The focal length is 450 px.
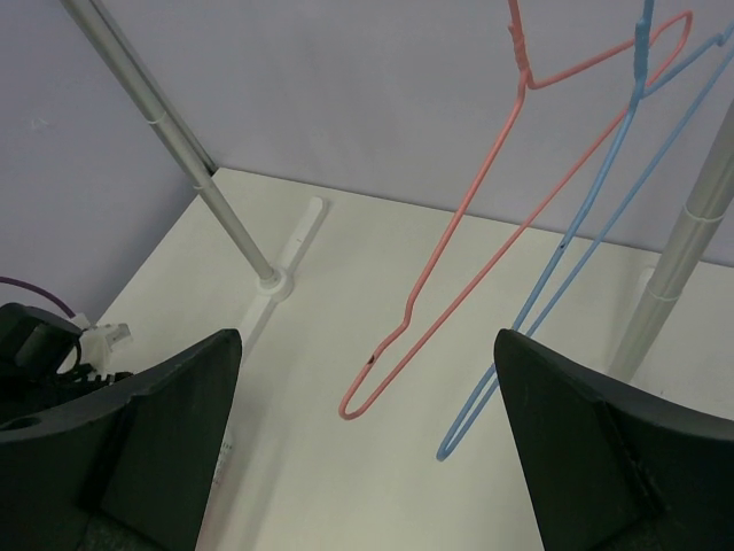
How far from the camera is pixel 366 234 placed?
76.8cm

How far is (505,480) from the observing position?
51.8 centimetres

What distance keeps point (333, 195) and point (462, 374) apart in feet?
1.376

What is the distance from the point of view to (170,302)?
0.791 meters

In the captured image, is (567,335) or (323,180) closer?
(567,335)

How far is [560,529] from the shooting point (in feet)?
0.329

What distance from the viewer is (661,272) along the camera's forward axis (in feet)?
1.021

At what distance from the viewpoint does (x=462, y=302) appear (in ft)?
2.154

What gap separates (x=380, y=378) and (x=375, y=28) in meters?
0.443

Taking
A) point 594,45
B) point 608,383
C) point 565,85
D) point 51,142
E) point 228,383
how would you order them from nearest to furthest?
point 608,383 → point 228,383 → point 594,45 → point 565,85 → point 51,142

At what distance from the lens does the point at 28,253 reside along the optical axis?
0.718 m

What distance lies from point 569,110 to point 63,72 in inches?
29.31

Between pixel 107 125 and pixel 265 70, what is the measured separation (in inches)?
12.90

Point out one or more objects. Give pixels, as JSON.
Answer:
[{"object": "red hanger", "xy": [505, 245]}, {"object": "blue hanger", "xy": [524, 313]}]

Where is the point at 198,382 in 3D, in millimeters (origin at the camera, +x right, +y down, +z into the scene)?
(-44, 26, 114)

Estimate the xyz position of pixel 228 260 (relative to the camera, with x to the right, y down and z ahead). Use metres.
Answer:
(-0.259, -0.037, 0.813)

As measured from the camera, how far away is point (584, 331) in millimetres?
591

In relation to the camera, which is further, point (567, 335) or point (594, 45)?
point (567, 335)
